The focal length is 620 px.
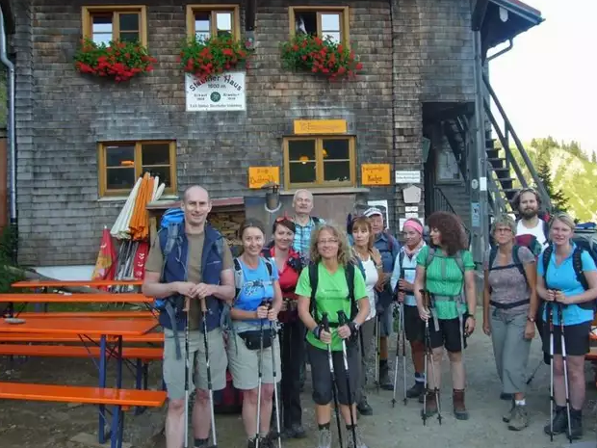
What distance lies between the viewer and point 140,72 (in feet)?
37.9

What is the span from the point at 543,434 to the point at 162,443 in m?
3.07

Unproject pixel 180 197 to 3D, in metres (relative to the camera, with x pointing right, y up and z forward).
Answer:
(-2.21, 0.50, 11.56)

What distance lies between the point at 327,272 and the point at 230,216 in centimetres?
649

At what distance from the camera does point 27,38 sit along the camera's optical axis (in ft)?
37.6

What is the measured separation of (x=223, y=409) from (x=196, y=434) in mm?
1220

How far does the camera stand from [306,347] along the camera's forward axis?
5030mm

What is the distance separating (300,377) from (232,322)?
1.09 metres

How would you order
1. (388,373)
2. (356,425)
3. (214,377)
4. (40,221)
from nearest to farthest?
(214,377)
(356,425)
(388,373)
(40,221)

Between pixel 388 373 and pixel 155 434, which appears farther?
pixel 388 373

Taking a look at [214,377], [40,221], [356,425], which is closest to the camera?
[214,377]

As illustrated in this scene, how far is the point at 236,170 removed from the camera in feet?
38.3

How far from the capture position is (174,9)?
1166 centimetres

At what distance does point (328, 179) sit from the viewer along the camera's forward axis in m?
12.0

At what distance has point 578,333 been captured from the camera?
4873mm

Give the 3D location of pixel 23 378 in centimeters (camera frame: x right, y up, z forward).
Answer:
(-299, -167, 676)

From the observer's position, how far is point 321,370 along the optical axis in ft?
14.8

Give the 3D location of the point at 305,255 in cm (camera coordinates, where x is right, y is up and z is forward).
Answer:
(6, -27, 530)

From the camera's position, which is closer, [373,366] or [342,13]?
[373,366]

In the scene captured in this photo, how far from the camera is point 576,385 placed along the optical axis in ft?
16.2

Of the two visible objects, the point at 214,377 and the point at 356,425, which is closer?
the point at 214,377

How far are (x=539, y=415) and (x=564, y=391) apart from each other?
1.84ft

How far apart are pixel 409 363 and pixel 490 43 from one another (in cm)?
1022
